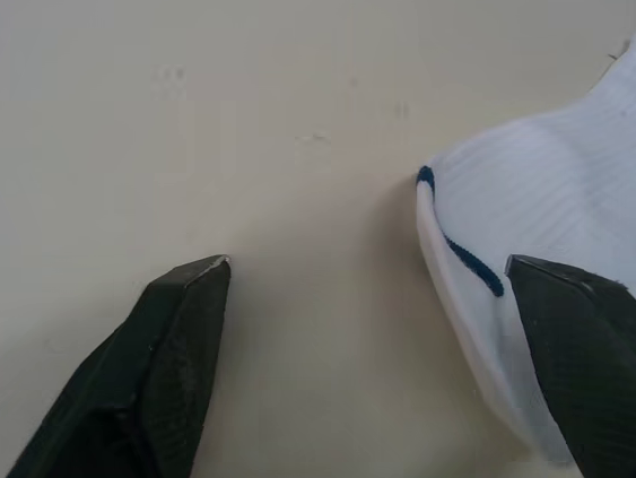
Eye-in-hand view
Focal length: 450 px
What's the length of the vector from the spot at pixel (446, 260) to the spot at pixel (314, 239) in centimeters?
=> ~3.2 cm
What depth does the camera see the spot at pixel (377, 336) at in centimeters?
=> ~10.5 cm
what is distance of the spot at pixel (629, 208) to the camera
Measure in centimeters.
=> ~13.7 cm
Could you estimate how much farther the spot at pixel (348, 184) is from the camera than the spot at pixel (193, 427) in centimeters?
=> ~4.3 cm
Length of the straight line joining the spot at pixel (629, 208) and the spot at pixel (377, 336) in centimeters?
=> ~9.5 cm
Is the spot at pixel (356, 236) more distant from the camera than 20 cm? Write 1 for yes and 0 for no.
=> 0
